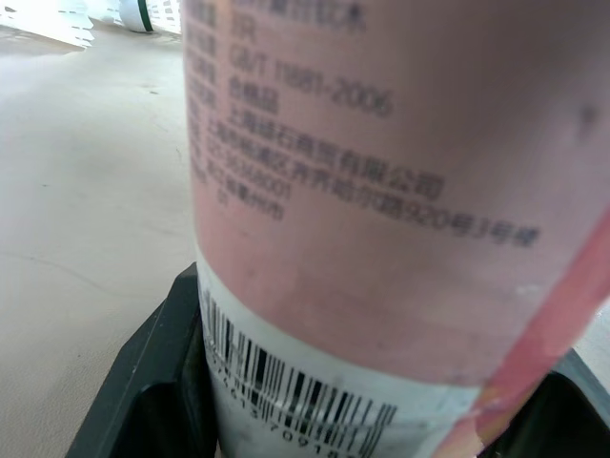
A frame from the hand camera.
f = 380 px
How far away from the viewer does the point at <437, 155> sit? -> Around 42 millimeters
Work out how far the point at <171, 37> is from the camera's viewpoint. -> Around 322 millimeters
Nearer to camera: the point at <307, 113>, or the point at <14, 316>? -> The point at <307, 113>
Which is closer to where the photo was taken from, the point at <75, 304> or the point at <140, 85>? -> The point at <75, 304>
